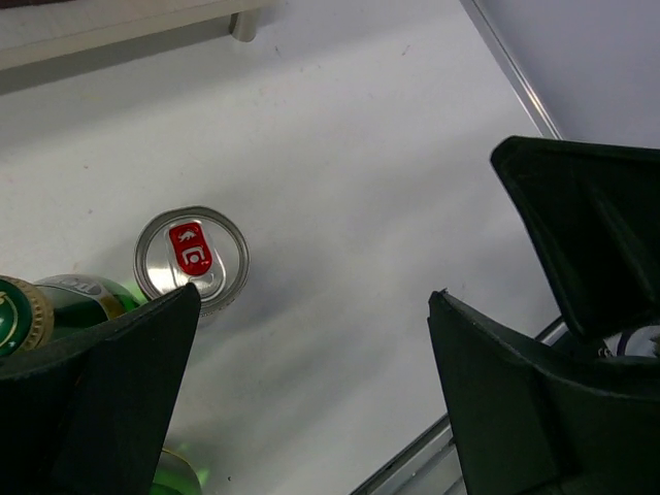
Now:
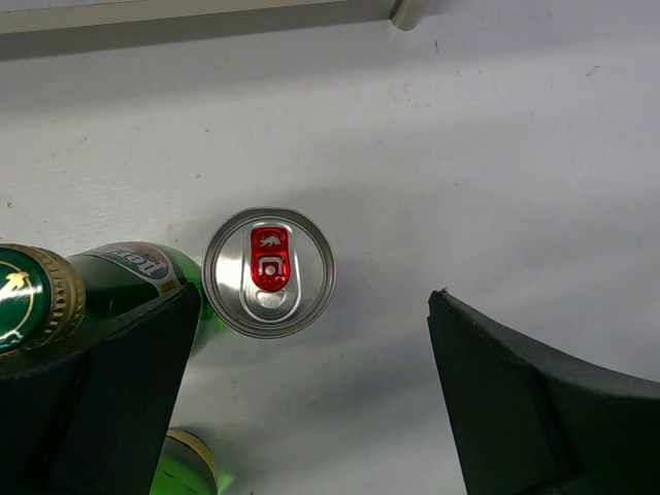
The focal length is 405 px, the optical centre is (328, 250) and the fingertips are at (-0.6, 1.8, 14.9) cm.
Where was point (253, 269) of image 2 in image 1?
[179, 261]
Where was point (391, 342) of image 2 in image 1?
[312, 309]
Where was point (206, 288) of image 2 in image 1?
[143, 285]
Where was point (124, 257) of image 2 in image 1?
[60, 282]
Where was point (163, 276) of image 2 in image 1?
[99, 292]
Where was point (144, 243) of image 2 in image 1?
[67, 274]
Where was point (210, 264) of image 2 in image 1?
[141, 264]
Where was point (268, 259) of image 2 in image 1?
[190, 250]
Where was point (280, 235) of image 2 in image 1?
[194, 229]
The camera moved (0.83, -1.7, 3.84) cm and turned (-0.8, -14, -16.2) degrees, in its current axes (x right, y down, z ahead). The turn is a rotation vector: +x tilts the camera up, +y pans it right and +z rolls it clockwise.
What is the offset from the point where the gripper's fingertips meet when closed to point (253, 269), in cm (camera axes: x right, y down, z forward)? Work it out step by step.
Same point in image 1: (179, 261)
Lens distortion: small
Without the rotation = (179, 261) rotated by (0.8, 14, 16.2) degrees = (286, 229)
Disparity in y = 229 - 269 = -40 px
Pixels from centre = 229 - 250 = -21 px
Depth = (focal length · move down - pixels from centre · move ahead) / disparity = (405 · (-1.7) - (-21) · 3.84) / (-40) = (-688.5 - (-80.64)) / (-40) = -607.86 / (-40) = 15.2 cm
Right of the camera = (x - centre x) · depth / focal length = (253 - 328) · 15.2 / 405 = -2.8 cm
Down from the camera = (y - centre y) · depth / focal length = (269 - 250) · 15.2 / 405 = 0.7 cm
Offset = (right, down, depth) - fingertips = (-2.8, 0.7, 15.2) - (-0.6, 1.8, 14.9) = (-2.2, -1.1, 0.3) cm
Is that point where the fingertips would close? maybe
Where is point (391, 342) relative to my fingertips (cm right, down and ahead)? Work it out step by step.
Same point in image 1: (312, 309)
Lens distortion: small
Without the rotation = (312, 309) rotated by (0.8, 14, 16.2) degrees = (395, 311)
Disparity in y = 311 - 342 = -31 px
Pixels from centre = 311 - 250 = 61 px
Depth = (focal length · move down - pixels from centre · move ahead) / disparity = (405 · (-1.7) - 61 · 3.84) / (-31) = (-688.5 - 234.24) / (-31) = -922.74 / (-31) = 29.8 cm
Right of the camera = (x - centre x) · depth / focal length = (391 - 328) · 29.8 / 405 = 4.6 cm
Down from the camera = (y - centre y) · depth / focal length = (342 - 250) · 29.8 / 405 = 6.8 cm
Offset = (right, down, depth) - fingertips = (4.6, 6.8, 29.8) - (-0.6, 1.8, 14.9) = (5.2, 5.0, 14.9) cm
Is that point where the fingertips would close? no
